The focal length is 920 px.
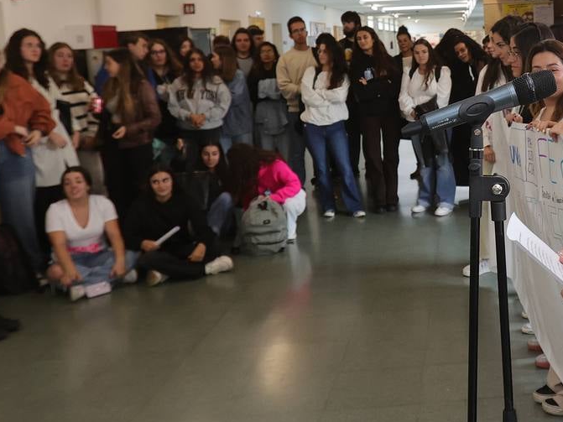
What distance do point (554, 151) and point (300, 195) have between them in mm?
4604

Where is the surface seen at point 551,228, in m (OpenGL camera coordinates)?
(1.00, -0.06, -3.32)

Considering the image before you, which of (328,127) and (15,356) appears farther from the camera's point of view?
(328,127)

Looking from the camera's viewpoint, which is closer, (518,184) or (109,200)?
(518,184)

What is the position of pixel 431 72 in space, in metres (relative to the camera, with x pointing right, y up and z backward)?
(1.37, 1.27, -8.29)

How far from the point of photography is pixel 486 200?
182cm

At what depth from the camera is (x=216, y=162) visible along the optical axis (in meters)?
7.64

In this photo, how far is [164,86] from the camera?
8416 millimetres

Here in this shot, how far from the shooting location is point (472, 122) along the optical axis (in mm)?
1879

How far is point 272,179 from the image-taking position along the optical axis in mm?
7616

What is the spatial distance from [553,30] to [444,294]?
1.71m

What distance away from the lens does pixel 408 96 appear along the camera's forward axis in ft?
27.7

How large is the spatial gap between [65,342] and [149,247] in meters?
1.34

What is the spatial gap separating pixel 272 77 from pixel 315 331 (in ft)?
15.1

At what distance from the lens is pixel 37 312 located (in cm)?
615

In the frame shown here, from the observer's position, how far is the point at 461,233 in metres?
7.34

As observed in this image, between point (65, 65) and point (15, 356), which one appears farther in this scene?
point (65, 65)

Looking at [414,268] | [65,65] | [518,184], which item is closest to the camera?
[518,184]

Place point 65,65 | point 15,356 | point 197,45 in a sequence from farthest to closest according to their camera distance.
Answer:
point 197,45 → point 65,65 → point 15,356

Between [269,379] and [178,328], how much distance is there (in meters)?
1.19

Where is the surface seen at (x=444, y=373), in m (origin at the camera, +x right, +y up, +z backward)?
(0.76, -0.76, -4.20)

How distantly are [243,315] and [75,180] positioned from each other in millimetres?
1680

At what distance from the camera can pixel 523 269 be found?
4.16 meters
